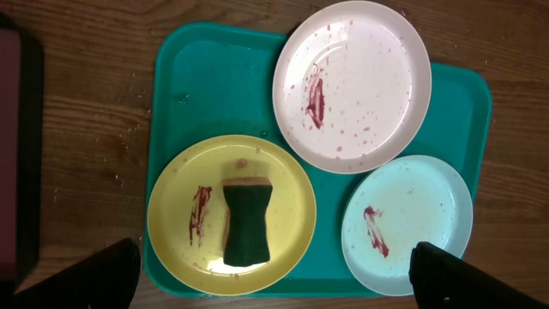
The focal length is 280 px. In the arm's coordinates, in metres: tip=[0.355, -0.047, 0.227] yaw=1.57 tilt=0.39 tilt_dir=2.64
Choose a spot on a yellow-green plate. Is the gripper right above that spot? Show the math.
Yellow-green plate: pixel (208, 163)
Where the gripper would land: (236, 162)
Gap right in the image ≈ -0.030 m
Gap up in the image ≈ -0.001 m
Image right, in the arm's axes = (cos(yaw), sin(yaw)) = (cos(1.57), sin(1.57)) = (0.001, 1.000)
Image up, in the arm's axes = (-sin(yaw), cos(yaw)) = (-1.000, 0.001)
Move = gap right × image right + gap up × image up = -0.030 × (0.001, 1.000) + (-0.001) × (-1.000, 0.001) = (0.001, -0.030) m
Target = tip + move = (0.355, -0.047) + (0.001, -0.030) = (0.356, -0.077) m
Length of the move = √(0.001² + (-0.030)²) = 0.030 m
Lined up (within 0.02 m)? 0.030 ≥ 0.02, so no
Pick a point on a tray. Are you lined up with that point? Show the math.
Tray: pixel (216, 61)
Where the gripper would land: (236, 162)
Gap right in the image ≈ -0.020 m
Gap up in the image ≈ 0.111 m
Image right, in the arm's axes = (cos(yaw), sin(yaw)) = (cos(1.57), sin(1.57)) = (0.001, 1.000)
Image up, in the arm's axes = (-sin(yaw), cos(yaw)) = (-1.000, 0.001)
Move = gap right × image right + gap up × image up = -0.020 × (0.001, 1.000) + 0.111 × (-1.000, 0.001) = (-0.111, -0.020) m
Target = tip + move = (0.355, -0.047) + (-0.111, -0.020) = (0.244, -0.067) m
Length of the move = √((-0.111)² + (-0.020)²) = 0.113 m
Lined up (within 0.02 m)? 0.113 ≥ 0.02, so no
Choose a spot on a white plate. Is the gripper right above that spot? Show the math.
White plate: pixel (353, 65)
Where the gripper would land: (236, 162)
Gap right in the image ≈ 0.132 m
Gap up in the image ≈ 0.111 m
Image right, in the arm's axes = (cos(yaw), sin(yaw)) = (cos(1.57), sin(1.57)) = (0.001, 1.000)
Image up, in the arm's axes = (-sin(yaw), cos(yaw)) = (-1.000, 0.001)
Move = gap right × image right + gap up × image up = 0.132 × (0.001, 1.000) + 0.111 × (-1.000, 0.001) = (-0.111, 0.132) m
Target = tip + move = (0.355, -0.047) + (-0.111, 0.132) = (0.244, 0.085) m
Length of the move = √((-0.111)² + 0.132²) = 0.172 m
Lined up (within 0.02 m)? 0.172 ≥ 0.02, so no
